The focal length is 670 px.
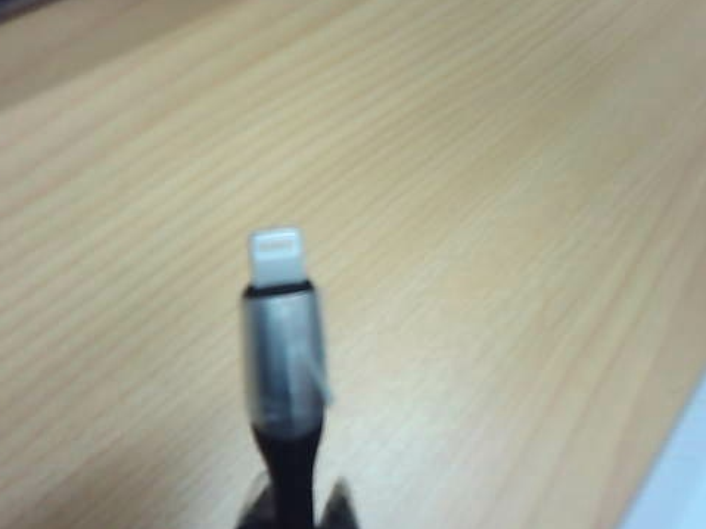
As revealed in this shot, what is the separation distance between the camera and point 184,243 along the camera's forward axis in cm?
16.0

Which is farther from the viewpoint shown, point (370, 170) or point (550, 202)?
point (550, 202)

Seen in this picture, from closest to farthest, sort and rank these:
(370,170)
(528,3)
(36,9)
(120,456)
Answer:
(120,456) < (36,9) < (370,170) < (528,3)

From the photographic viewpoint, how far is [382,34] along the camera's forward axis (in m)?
0.209

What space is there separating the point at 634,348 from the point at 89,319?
15.9 cm

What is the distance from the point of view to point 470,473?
0.172 metres

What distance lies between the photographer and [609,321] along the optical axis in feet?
0.684

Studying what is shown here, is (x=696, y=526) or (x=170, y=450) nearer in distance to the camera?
(x=170, y=450)

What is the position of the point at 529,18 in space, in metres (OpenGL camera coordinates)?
(0.065, 0.090, -0.241)

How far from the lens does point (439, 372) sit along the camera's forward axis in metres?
0.178

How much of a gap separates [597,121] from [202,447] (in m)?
0.176

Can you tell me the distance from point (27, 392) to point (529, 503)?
0.405 feet

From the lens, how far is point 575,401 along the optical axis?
0.634ft

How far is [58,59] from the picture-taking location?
162mm

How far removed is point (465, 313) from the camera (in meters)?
0.187

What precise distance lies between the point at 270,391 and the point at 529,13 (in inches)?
8.16

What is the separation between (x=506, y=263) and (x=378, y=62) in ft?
0.239

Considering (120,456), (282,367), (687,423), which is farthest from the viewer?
(687,423)

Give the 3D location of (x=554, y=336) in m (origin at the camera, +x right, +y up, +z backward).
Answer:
(0.060, -0.021, -0.198)

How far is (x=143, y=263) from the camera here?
15.4cm

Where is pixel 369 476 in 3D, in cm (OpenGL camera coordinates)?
(0.4, -5.0, -16.0)

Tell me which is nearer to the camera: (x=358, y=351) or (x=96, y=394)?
(x=96, y=394)

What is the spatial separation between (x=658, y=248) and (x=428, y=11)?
0.370 ft
